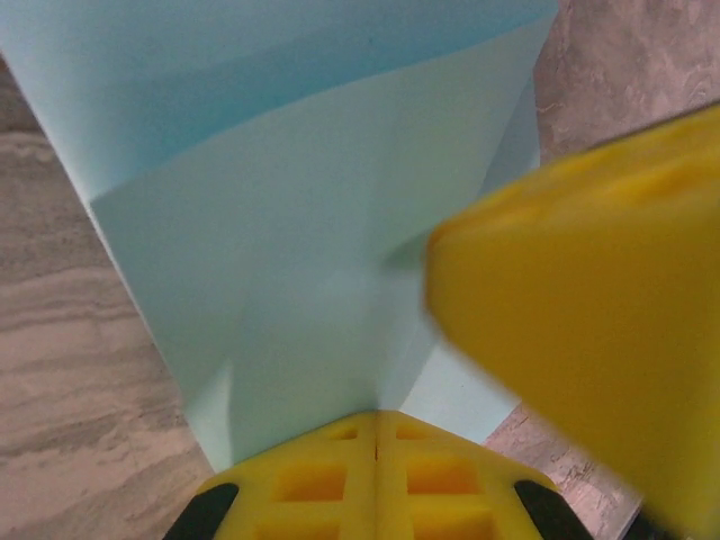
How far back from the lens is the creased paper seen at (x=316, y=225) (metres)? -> ~0.077 m.
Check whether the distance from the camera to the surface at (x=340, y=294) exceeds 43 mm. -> Yep.
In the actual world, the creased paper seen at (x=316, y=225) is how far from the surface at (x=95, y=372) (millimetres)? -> ~39 mm.
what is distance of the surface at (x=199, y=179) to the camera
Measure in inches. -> ~2.5 in.
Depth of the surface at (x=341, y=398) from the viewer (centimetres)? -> ~8.9 cm.
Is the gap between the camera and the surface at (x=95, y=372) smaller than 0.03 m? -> Nope.
